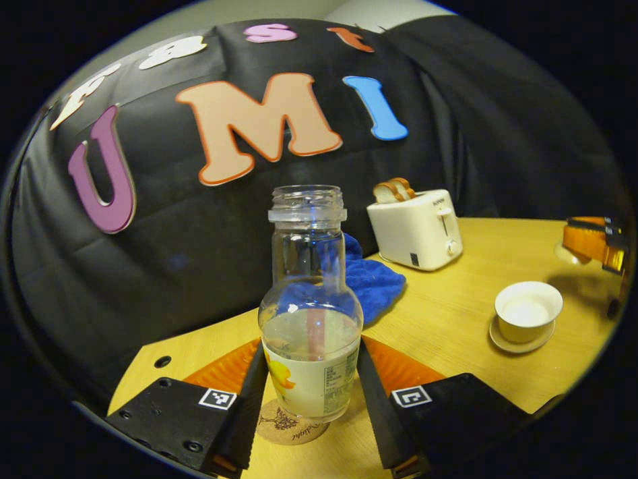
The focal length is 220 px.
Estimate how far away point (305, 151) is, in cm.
45.1
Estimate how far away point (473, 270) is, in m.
0.315
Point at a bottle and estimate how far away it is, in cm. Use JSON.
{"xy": [310, 314], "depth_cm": 9.9}
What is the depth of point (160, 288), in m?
0.396
